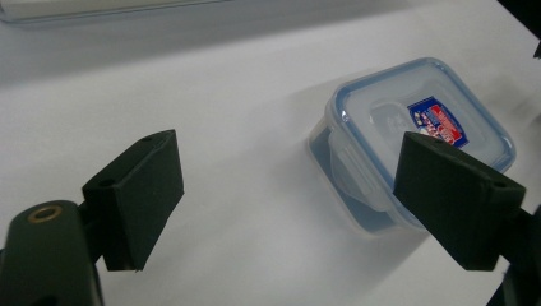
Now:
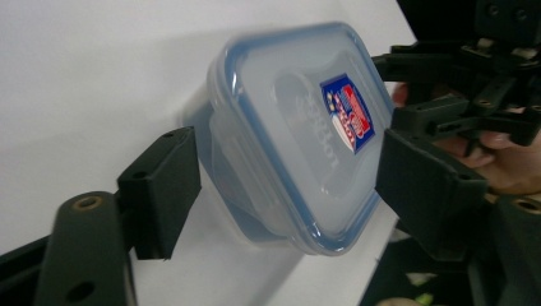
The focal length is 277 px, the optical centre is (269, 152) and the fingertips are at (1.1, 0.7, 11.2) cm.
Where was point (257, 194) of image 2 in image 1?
[363, 183]
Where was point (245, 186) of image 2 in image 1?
[355, 179]
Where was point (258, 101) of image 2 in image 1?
[359, 122]
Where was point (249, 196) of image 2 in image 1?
[358, 186]
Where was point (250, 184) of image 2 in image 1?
[358, 176]
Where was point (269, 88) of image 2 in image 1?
[367, 114]
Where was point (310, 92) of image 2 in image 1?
[399, 113]
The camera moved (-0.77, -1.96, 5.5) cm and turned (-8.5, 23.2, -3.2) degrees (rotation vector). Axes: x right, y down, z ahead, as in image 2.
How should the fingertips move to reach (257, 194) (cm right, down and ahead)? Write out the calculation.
In image 1: (363, 183)
Lens distortion: small
With the camera's turn undone = (363, 183) rotated by (8.5, -23.2, 3.2) degrees = (246, 143)
Parallax in y = 143 - 194 = -51 px
Pixels from centre = 143 - 152 = -9 px
Depth = (focal length * move down - pixels from centre * move ahead) / parallax = (277 * (-1.96) - (-9) * 5.5) / (-51) = (-542.92 - (-49.5)) / (-51) = -493.42 / (-51) = 9.7 cm
Right of the camera = (x - centre x) * depth / focal length = (257 - 269) * 9.7 / 277 = -0.4 cm
Down from the camera = (y - centre y) * depth / focal length = (194 - 152) * 9.7 / 277 = 1.5 cm
From the fingertips = (right, down, depth) - fingertips = (-0.4, 1.5, 9.7) - (1.1, 0.7, 11.2) = (-1.5, 0.8, -1.5) cm
Between the fingers? yes
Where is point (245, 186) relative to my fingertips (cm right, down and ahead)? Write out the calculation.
In image 1: (355, 179)
Lens distortion: small
With the camera's turn undone = (355, 179) rotated by (8.5, -23.2, 3.2) degrees = (239, 138)
Parallax in y = 138 - 186 = -48 px
Pixels from centre = 138 - 152 = -14 px
Depth = (focal length * move down - pixels from centre * move ahead) / parallax = (277 * (-1.96) - (-14) * 5.5) / (-48) = (-542.92 - (-77)) / (-48) = -465.92 / (-48) = 9.7 cm
Right of the camera = (x - centre x) * depth / focal length = (245 - 269) * 9.7 / 277 = -0.8 cm
Down from the camera = (y - centre y) * depth / focal length = (186 - 152) * 9.7 / 277 = 1.2 cm
From the fingertips = (right, down, depth) - fingertips = (-0.8, 1.2, 9.7) - (1.1, 0.7, 11.2) = (-1.9, 0.5, -1.5) cm
Between the fingers? yes
